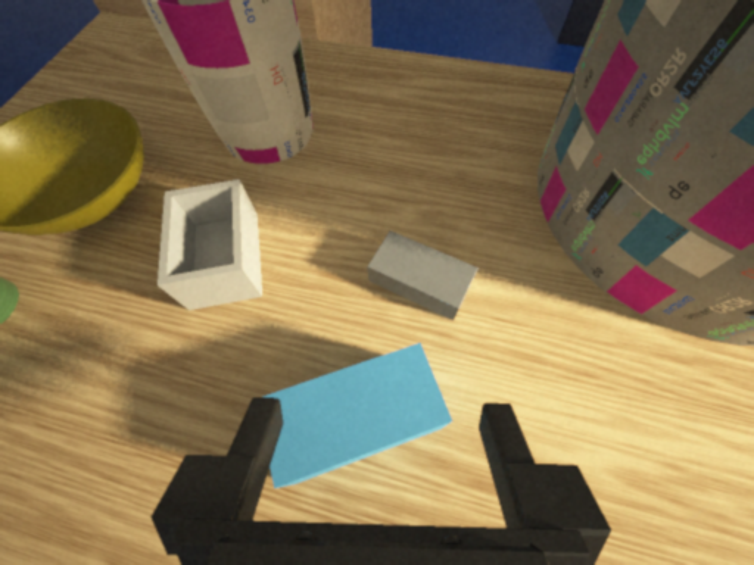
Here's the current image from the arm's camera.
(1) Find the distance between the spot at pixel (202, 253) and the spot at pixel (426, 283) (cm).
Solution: 17
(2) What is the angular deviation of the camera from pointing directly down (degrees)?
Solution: 27
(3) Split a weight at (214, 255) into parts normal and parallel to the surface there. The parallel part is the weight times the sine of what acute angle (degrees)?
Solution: 0
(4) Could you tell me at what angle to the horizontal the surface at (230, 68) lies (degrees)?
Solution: 89
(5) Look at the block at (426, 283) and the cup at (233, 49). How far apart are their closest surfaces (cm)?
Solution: 12
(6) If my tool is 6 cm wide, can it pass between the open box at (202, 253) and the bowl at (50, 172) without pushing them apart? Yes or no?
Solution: no
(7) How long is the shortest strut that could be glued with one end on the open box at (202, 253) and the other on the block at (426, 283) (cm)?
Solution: 8
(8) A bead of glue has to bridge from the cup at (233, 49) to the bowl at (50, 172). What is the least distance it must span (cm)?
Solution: 5
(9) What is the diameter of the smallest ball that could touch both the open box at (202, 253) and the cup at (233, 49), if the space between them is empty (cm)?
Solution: 5
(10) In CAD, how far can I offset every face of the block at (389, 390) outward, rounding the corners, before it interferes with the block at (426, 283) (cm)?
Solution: 4
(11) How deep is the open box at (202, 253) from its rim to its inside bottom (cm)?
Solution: 3
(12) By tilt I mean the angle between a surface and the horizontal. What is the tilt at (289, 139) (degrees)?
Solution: 84
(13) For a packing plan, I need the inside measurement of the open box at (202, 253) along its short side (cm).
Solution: 4
